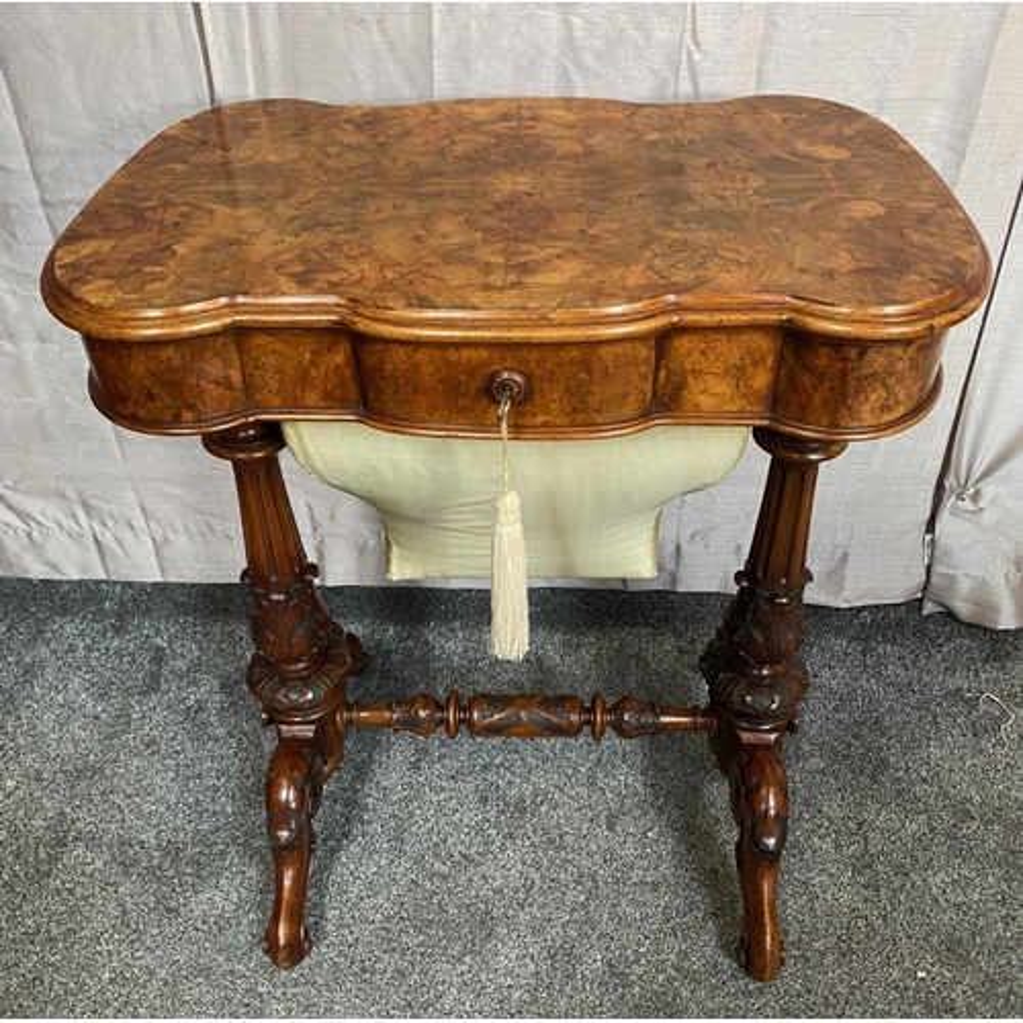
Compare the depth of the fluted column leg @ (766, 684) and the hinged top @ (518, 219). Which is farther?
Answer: the fluted column leg
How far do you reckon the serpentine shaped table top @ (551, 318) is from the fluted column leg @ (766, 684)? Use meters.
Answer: 0.42 m
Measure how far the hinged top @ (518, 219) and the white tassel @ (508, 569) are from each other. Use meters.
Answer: 0.23 m
